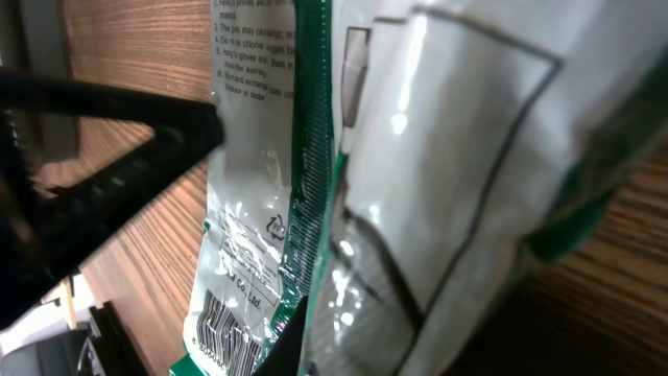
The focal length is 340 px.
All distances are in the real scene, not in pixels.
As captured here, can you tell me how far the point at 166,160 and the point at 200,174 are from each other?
0.164 feet

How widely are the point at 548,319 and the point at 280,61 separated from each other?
0.09 m

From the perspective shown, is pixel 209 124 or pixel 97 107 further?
pixel 209 124

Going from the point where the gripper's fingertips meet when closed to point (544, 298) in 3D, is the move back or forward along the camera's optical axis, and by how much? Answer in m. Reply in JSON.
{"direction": "back", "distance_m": 0.033}

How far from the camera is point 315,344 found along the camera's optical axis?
0.07 m

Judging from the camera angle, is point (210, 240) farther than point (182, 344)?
No

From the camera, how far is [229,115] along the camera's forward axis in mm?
116

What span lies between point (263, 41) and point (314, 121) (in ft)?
0.10

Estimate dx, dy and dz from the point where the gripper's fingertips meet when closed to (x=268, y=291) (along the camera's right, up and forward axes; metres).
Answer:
(-0.021, -0.001, 0.020)

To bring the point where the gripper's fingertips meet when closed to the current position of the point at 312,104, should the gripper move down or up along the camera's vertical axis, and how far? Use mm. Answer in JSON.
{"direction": "up", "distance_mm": 56}

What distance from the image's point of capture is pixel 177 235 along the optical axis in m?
0.19

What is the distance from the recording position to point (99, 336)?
0.33 m

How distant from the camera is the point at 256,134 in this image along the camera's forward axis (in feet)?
0.35

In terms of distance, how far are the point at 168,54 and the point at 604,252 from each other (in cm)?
17.6

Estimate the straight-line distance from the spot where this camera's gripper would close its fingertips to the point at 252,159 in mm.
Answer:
53

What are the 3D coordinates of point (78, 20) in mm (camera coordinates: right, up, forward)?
(-203, 135, 270)

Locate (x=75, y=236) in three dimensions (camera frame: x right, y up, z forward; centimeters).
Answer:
(-6.8, -1.3, 8.9)

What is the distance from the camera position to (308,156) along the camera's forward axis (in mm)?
92

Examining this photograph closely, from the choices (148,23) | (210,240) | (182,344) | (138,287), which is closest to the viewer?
(210,240)

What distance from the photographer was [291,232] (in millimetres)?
101

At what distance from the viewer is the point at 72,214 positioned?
0.295 feet

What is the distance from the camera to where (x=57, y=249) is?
0.09m

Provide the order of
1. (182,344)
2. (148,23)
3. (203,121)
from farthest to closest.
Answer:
(182,344)
(148,23)
(203,121)

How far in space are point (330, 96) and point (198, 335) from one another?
13.2 cm

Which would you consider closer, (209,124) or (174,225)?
(209,124)

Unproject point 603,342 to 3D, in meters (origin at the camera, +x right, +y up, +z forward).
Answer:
(0.046, -0.026, 0.057)

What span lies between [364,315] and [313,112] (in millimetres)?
52
